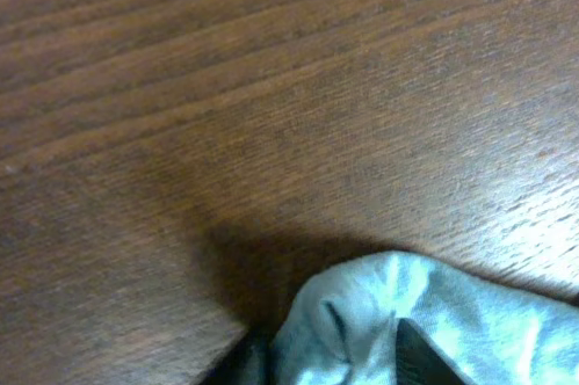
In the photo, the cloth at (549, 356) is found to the right of the gripper.
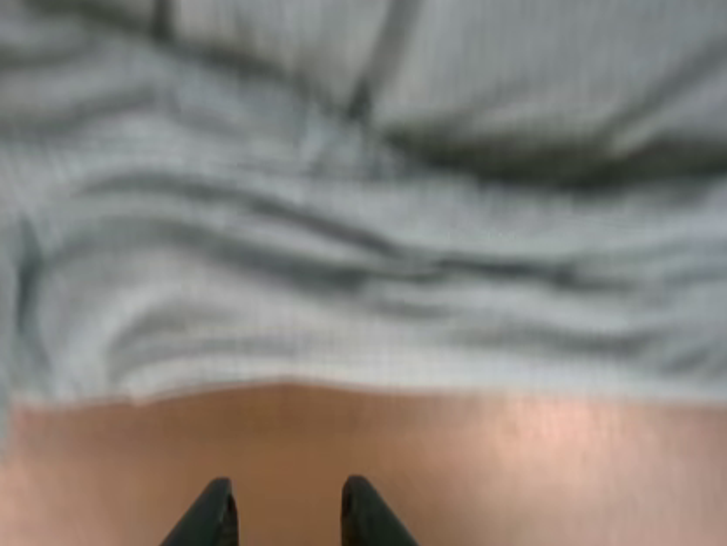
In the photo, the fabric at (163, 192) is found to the left of the gripper.
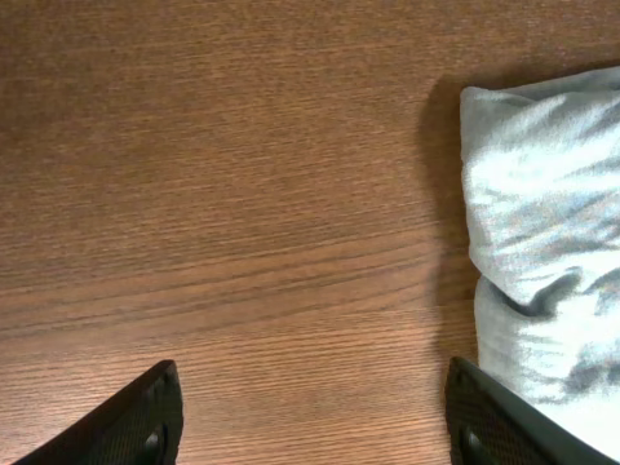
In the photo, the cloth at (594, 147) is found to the right of the gripper.
